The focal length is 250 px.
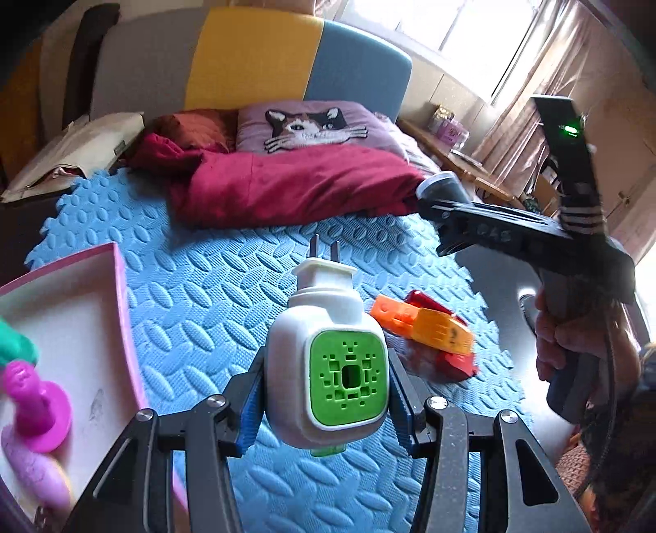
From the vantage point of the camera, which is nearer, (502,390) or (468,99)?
(502,390)

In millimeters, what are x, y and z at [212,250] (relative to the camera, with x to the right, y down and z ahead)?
(-101, -32, 209)

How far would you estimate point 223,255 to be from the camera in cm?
21.1

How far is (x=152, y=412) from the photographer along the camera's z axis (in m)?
0.063

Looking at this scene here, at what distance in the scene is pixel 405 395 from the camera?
8.1cm

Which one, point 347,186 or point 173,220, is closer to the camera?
point 173,220

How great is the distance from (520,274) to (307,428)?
597mm

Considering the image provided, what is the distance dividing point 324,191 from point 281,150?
32.9cm

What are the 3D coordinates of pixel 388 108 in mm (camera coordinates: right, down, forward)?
(239, -669, 750)

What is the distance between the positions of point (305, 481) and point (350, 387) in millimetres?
98

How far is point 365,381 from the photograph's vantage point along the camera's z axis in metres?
0.088

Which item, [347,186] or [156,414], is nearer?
[156,414]

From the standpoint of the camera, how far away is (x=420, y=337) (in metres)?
0.177

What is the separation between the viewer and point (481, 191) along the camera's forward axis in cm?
103.2

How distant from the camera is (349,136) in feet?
1.711

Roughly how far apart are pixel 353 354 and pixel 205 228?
0.662 feet

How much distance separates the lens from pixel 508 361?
25.6 cm
